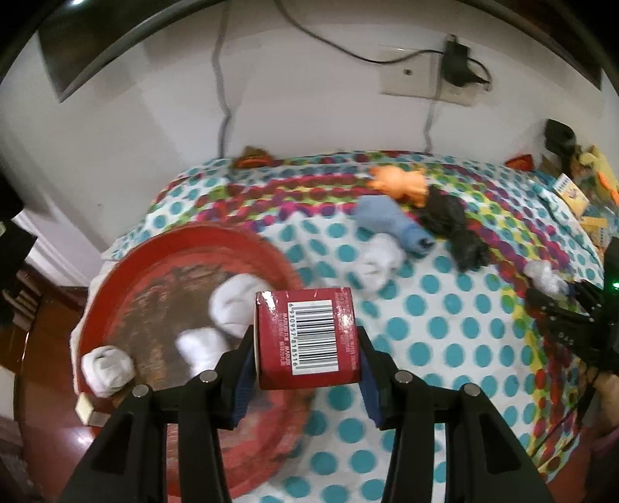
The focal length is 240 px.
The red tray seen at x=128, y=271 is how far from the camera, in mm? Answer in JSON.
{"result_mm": 276}
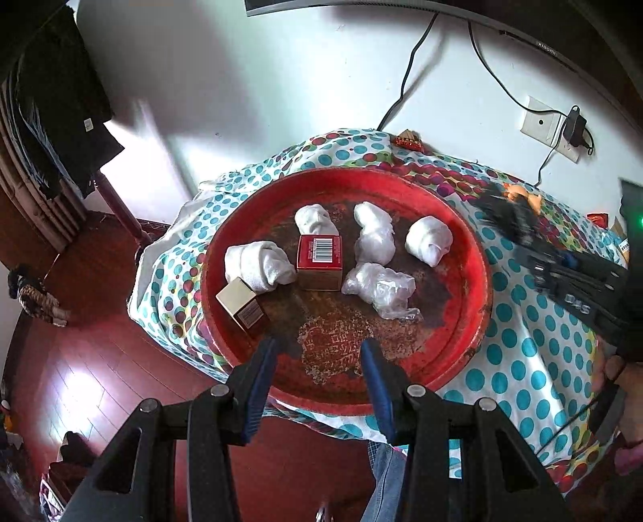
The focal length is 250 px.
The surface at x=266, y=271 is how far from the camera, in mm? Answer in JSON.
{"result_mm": 237}
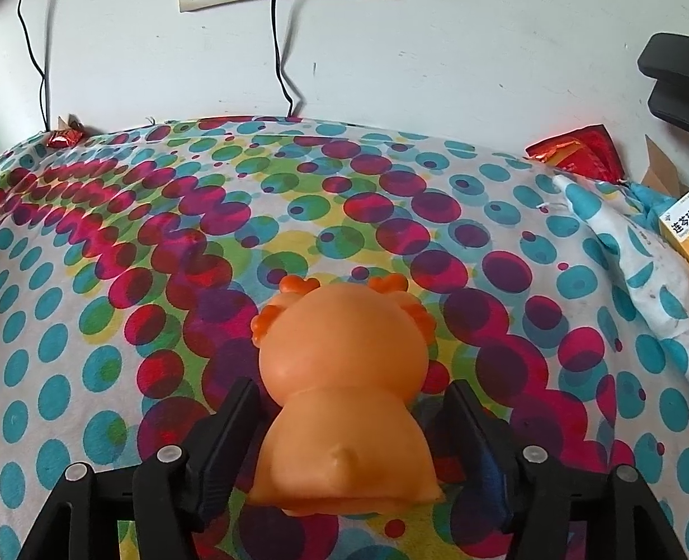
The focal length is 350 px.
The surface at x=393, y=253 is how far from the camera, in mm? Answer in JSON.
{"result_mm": 170}
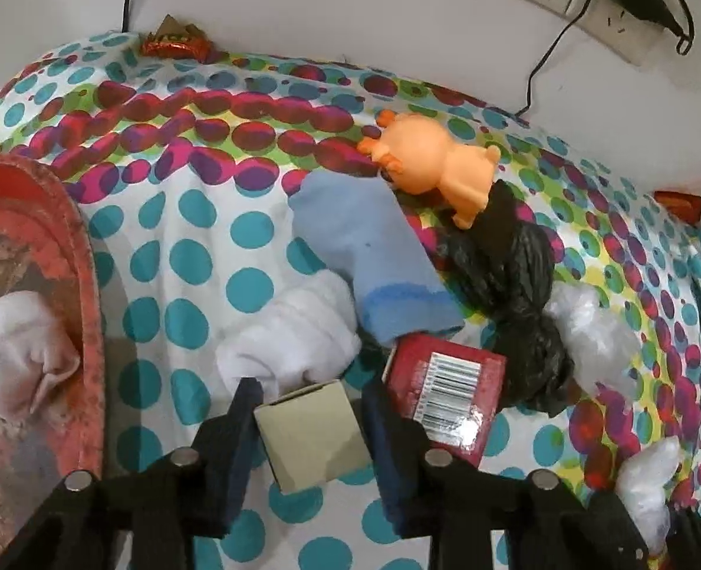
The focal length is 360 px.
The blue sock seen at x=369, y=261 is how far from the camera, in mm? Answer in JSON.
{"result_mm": 136}
